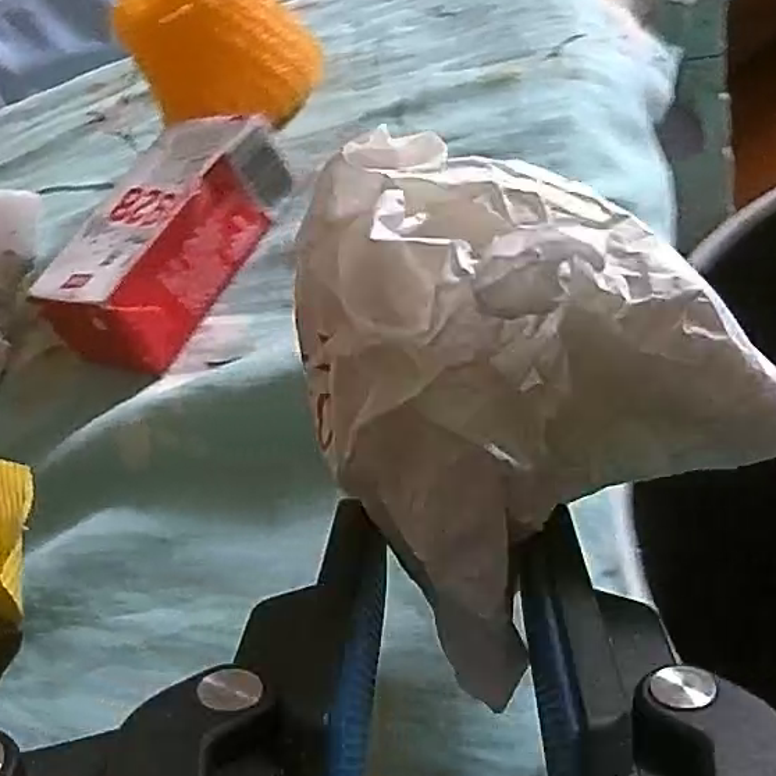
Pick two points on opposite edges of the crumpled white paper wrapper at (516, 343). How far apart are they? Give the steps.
True size: about 5.0 cm
Edges: (345, 497), (648, 226)
Apparent size = sqrt((648 - 345)^2 + (497 - 226)^2) = 407 px
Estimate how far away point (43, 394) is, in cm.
25.7
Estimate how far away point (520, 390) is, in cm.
9.5
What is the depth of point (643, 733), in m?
0.076
